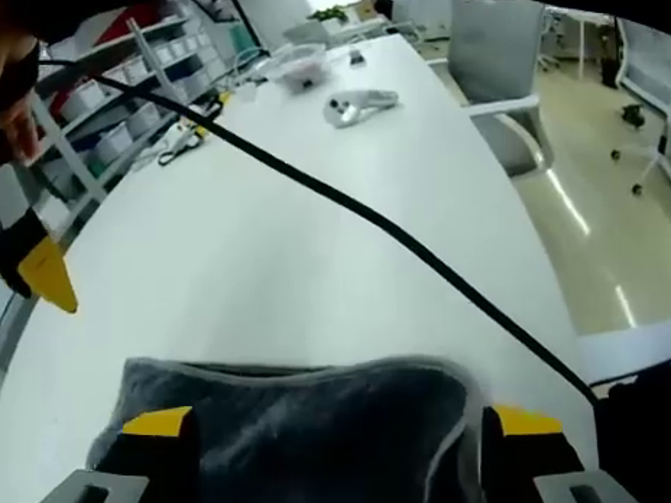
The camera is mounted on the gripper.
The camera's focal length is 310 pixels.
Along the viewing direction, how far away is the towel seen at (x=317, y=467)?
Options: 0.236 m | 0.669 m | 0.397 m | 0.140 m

0.140 m

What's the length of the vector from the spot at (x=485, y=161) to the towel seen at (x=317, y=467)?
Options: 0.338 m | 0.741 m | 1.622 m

0.338 m

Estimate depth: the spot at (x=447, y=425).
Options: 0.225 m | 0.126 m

0.126 m

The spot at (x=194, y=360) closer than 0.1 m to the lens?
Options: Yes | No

No

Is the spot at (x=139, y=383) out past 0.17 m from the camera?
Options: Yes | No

Yes

